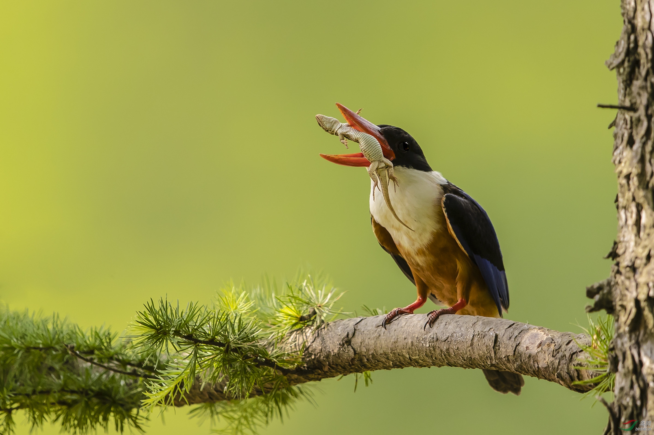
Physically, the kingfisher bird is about 278 millimetres in length.
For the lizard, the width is 14 millimetres.
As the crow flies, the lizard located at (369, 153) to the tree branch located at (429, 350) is 152 millimetres.
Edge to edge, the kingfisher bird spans 84 millimetres.
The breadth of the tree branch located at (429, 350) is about 36 millimetres.
